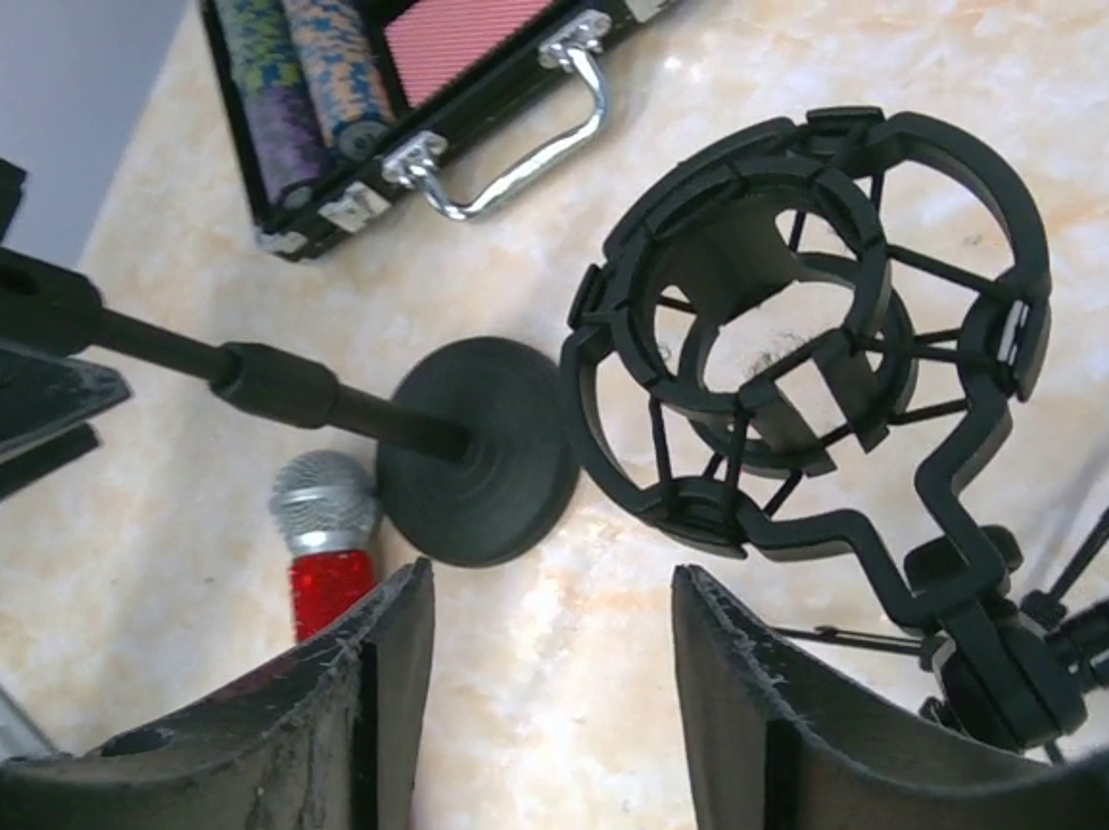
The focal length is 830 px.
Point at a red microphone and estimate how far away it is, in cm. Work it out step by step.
Location: (321, 503)
Edges: (290, 550), (373, 533)
Size in pixels = sqrt((373 - 290)^2 + (550 - 533)^2) = 85 px
Actual size ≈ 3.8 cm
Distance = focal length * actual size / size in pixels = 830 * 3.8 / 85 = 37.1 cm
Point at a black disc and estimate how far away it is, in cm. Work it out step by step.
Location: (474, 508)
Edges: (447, 345), (497, 562)
Size in pixels = sqrt((497 - 447)^2 + (562 - 345)^2) = 223 px
Actual size ≈ 10.8 cm
Distance = focal length * actual size / size in pixels = 830 * 10.8 / 223 = 40.2 cm
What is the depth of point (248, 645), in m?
0.447
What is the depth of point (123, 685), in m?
0.487
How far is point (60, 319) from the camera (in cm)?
21.1
